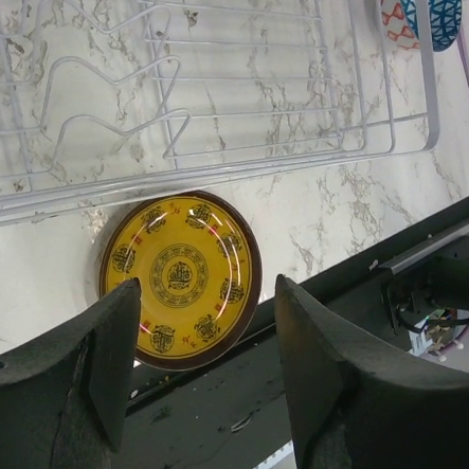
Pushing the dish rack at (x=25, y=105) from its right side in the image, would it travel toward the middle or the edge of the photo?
the edge
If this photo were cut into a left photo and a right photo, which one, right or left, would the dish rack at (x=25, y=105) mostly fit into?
left
